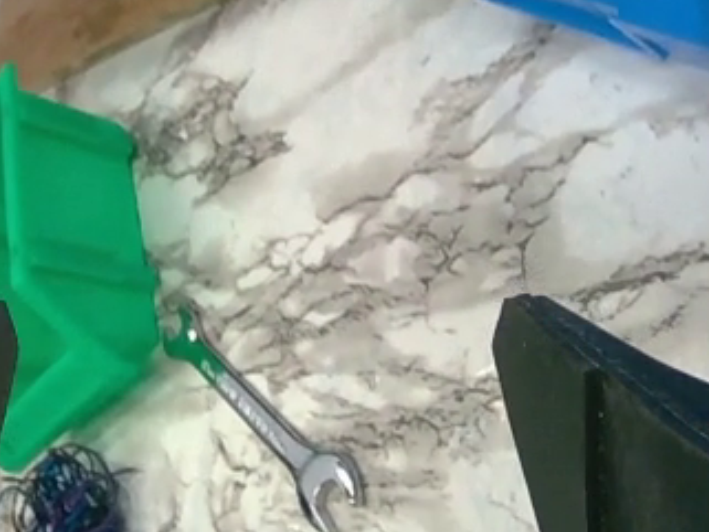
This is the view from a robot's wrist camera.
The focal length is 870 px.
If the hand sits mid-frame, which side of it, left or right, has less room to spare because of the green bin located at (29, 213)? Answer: left
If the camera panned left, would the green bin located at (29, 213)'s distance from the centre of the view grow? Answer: no
